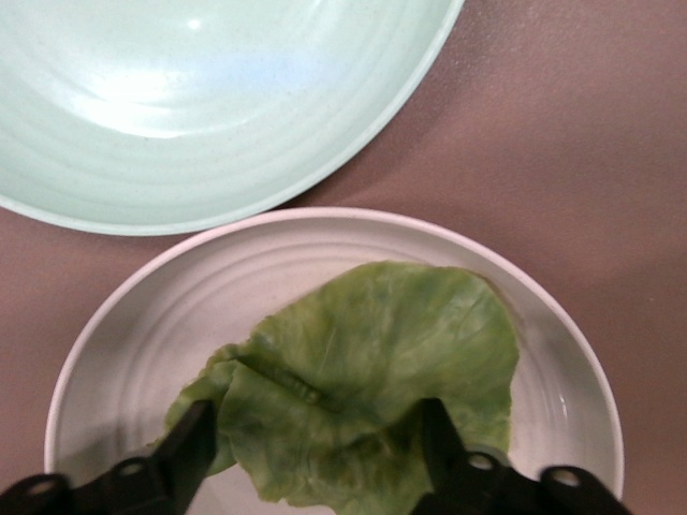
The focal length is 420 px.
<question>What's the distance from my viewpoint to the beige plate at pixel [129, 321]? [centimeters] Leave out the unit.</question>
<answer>13.3</answer>
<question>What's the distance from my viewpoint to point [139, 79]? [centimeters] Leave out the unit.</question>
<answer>13.1</answer>
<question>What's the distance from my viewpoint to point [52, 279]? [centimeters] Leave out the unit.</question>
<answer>15.4</answer>
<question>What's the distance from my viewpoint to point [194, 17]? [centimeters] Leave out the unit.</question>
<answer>12.6</answer>
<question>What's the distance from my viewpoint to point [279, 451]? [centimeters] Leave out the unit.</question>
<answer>14.0</answer>
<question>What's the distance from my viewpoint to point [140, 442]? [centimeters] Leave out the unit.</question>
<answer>15.4</answer>
